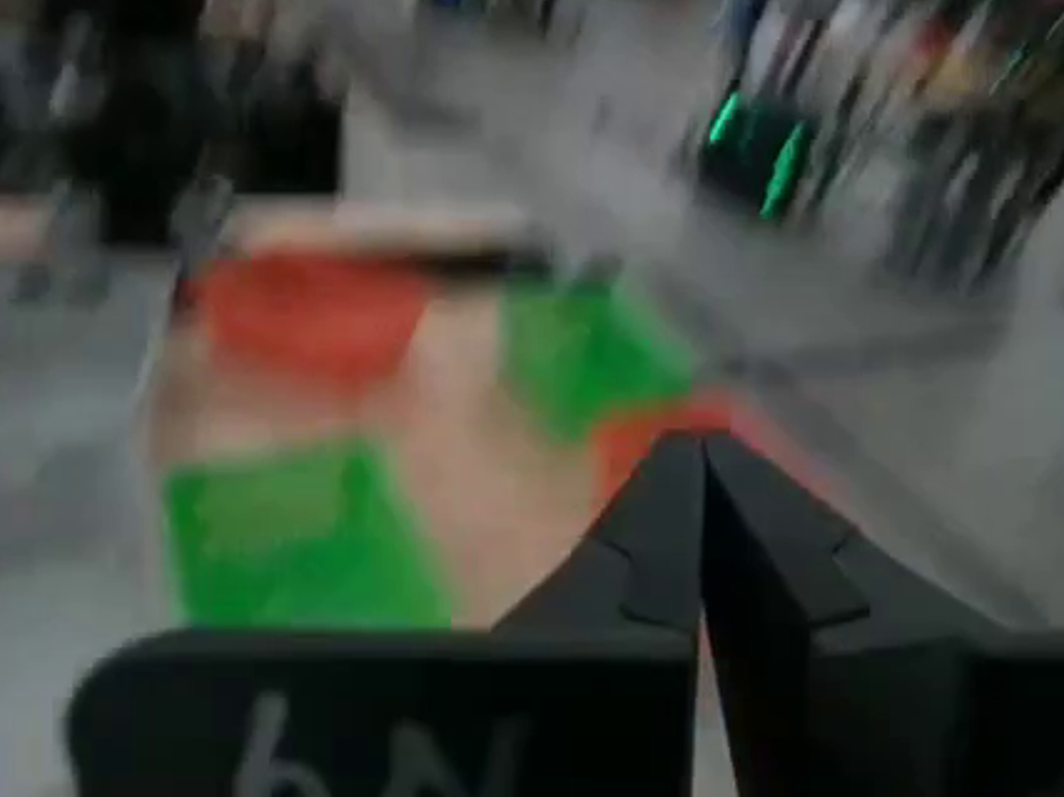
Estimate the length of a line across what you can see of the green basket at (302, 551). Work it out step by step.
Physical size ≈ 13.4 cm
Edges: (170, 532), (417, 532)
Size in the image = 417 − 170 = 247 px
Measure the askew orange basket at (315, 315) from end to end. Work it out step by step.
Physical size ≈ 16.8 cm
Edges: (197, 297), (416, 333)
Size in the image = √((416 − 197)² + (333 − 297)²) = 222 px
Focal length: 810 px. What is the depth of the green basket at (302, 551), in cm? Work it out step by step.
Distance from the camera = focal length × physical size / size in the image = 810 × 13.4 / 247 = 43.9 cm
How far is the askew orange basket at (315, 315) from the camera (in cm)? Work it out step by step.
Distance from the camera = focal length × physical size / size in the image = 810 × 16.8 / 222 = 61.3 cm
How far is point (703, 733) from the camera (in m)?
0.415
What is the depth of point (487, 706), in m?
0.034
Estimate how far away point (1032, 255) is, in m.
3.573
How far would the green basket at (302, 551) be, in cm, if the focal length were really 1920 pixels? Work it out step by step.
Distance from the camera = focal length × physical size / size in the image = 1920 × 13.4 / 247 = 104.2 cm
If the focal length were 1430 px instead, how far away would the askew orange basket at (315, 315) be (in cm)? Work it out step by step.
Distance from the camera = focal length × physical size / size in the image = 1430 × 16.8 / 222 = 108.2 cm
